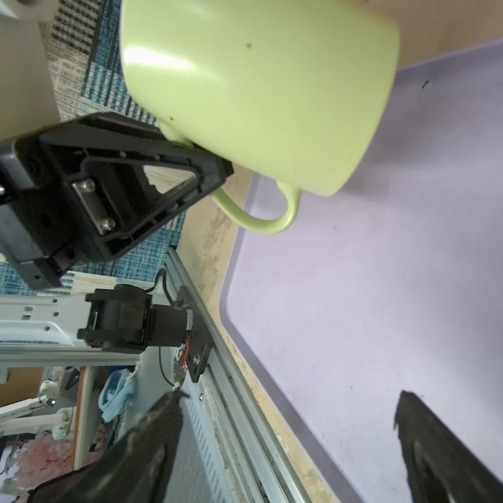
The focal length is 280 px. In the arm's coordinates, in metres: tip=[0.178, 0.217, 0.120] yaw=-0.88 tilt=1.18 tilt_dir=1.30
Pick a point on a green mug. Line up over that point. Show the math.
Green mug: pixel (261, 79)
Spot straight below the gripper: (442, 394)
Offset right in the image ≈ 0.018 m (measured parallel to the ground, though from here the point appears left of the landing spot)
Offset up in the image ≈ 0.108 m
Image right, in the arm's axes = (cos(yaw), sin(yaw)) = (cos(-0.88), sin(-0.88)) = (0.637, -0.771)
Image up, in the arm's axes = (-sin(yaw), cos(yaw)) = (0.771, 0.637)
Move = offset right × image right + offset up × image up = 0.018 × (0.637, -0.771) + 0.108 × (0.771, 0.637) = (0.095, 0.055) m
Target = tip + move = (0.178, 0.217) + (0.095, 0.055) = (0.273, 0.272) m
Length of the move = √(0.095² + 0.055²) = 0.110 m
Lined up to begin with (within 0.02 m)? 0.110 ≥ 0.02, so no
